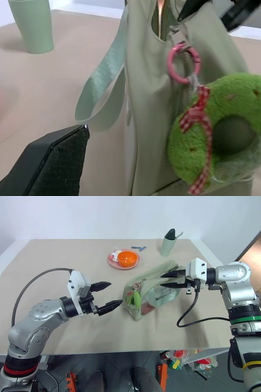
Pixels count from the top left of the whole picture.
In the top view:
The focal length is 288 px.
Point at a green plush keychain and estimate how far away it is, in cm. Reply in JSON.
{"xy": [233, 134], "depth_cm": 15.4}
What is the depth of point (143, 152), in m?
0.17
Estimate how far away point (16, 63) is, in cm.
53.2
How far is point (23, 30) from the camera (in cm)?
54.3
